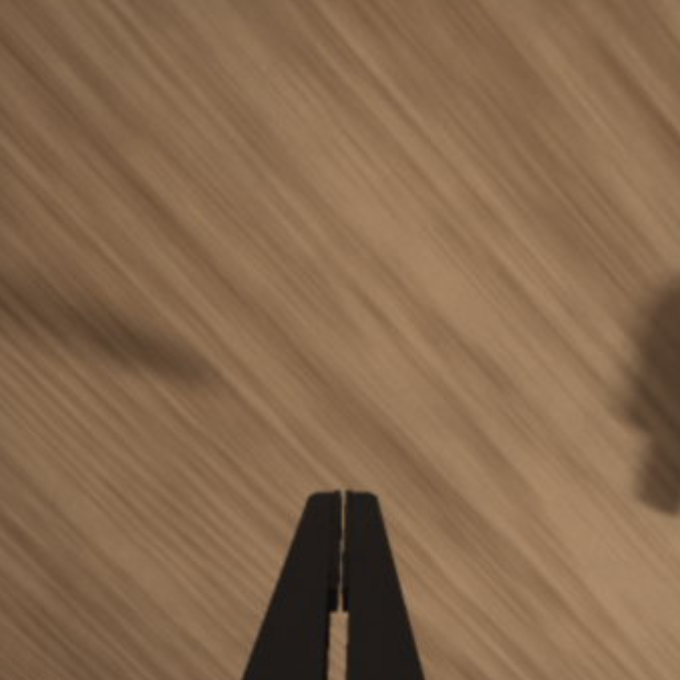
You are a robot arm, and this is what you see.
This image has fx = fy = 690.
Is it the case that pixel (425, 453) lies farther from the camera than pixel (455, 45)? Answer yes or no.
yes
Say how much deeper pixel (433, 510) sits than pixel (473, 210). Tell me briefly.
Looks like 0.9 inches.
whats closer to the camera pixel (507, 155) or pixel (242, 216)
Answer in a sentence.
The nearer one is pixel (507, 155).
Tell me the distance from the camera to pixel (638, 373). Answer in a sentence.
That's 4.4 inches.
Between pixel (507, 155) and pixel (473, 210), how far is it? Tell me briefly.
Best guess: 0.4 inches.
Give an estimate of the distance between pixel (242, 216) and pixel (455, 45). Answer in a sentence.
They're about 1.8 inches apart.
